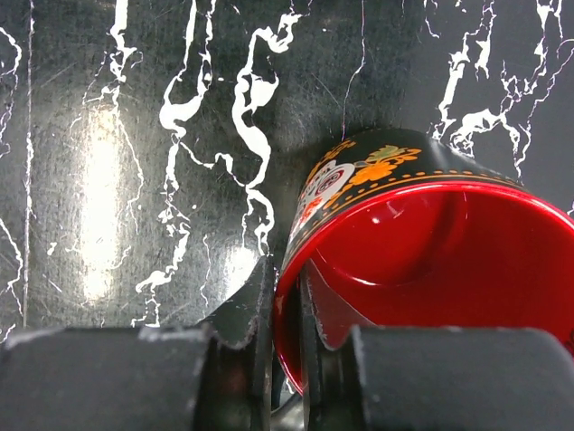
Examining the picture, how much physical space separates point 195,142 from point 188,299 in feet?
0.324

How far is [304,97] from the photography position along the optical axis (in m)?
0.205

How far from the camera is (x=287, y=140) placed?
21.0 centimetres

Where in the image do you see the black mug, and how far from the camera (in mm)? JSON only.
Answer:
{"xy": [423, 243], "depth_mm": 187}

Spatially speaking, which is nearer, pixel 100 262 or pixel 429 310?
pixel 429 310

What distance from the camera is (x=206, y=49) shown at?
0.634ft

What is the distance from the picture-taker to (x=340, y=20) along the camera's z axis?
7.77 inches

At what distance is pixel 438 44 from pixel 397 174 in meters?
0.140

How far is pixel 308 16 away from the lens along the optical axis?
7.69 inches

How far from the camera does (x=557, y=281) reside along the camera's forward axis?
12.6 centimetres

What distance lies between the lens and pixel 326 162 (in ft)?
0.592

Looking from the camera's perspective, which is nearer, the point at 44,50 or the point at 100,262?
the point at 44,50

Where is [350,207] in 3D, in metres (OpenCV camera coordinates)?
(0.019, -0.002, 0.106)

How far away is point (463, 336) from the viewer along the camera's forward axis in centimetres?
3.3

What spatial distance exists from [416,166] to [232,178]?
0.404 feet

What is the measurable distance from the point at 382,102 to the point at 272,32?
75 millimetres

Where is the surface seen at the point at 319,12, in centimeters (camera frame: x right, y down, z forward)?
(1.8, -11.2, 19.5)

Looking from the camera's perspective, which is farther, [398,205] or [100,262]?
[100,262]
